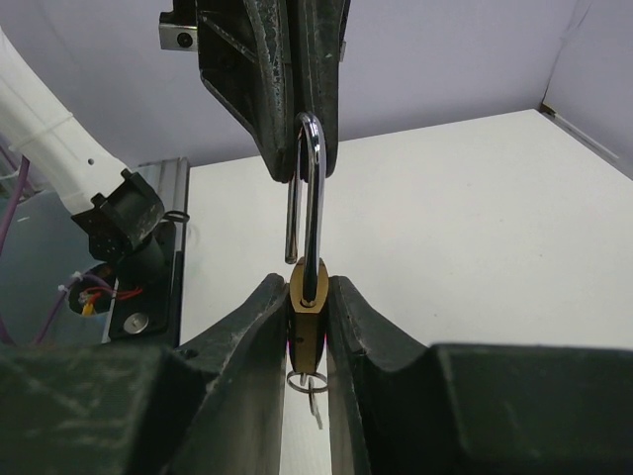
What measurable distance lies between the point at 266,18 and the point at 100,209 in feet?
1.200

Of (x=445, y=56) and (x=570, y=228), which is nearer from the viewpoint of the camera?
(x=570, y=228)

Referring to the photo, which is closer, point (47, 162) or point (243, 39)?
point (243, 39)

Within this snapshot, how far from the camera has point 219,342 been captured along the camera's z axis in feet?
0.261

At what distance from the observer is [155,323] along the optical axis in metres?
0.466

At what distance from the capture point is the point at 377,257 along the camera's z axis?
52.5cm

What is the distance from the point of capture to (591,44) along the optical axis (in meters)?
0.670

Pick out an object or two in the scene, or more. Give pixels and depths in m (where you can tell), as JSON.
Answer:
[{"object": "brass padlock", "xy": [309, 319], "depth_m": 0.118}, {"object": "key ring", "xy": [306, 383]}]

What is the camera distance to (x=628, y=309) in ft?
1.439

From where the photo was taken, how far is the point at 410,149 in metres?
0.708

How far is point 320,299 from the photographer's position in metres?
0.120

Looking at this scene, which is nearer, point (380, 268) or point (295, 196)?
point (295, 196)

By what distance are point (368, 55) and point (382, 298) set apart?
1.457 ft

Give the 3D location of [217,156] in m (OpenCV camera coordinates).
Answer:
(-0.189, -0.152, 0.760)

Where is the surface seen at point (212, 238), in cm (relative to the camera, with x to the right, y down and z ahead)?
(-15.2, 0.7, 57.9)

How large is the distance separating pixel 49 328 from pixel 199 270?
0.638 ft

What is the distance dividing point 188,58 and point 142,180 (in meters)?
0.283

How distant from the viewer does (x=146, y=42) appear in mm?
599
